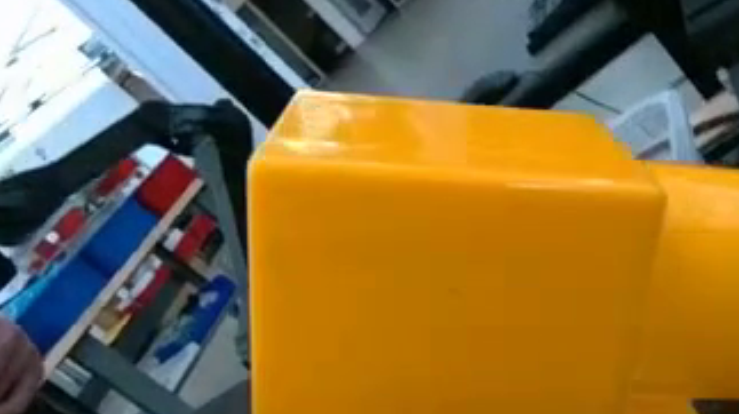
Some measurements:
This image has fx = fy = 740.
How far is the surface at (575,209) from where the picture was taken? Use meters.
0.068 m
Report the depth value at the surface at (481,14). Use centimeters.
443.4 cm
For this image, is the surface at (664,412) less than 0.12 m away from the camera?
yes
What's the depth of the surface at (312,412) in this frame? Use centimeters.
7.6 cm
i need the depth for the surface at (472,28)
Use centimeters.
441.7 cm
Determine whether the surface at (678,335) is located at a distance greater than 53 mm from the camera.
yes
